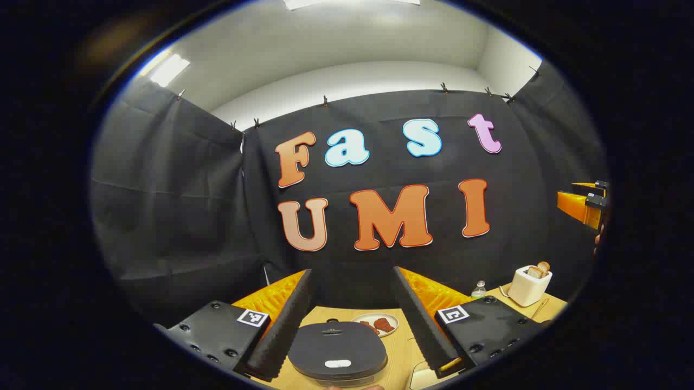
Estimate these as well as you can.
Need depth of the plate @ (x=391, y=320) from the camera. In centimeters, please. 54.0
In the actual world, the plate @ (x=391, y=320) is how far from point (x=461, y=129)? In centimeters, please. 107.4
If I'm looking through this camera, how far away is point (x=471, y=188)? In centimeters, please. 63.9
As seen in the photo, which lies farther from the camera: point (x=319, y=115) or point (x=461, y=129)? point (x=319, y=115)
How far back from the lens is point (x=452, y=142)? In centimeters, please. 68.8
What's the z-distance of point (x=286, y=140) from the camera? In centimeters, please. 99.6
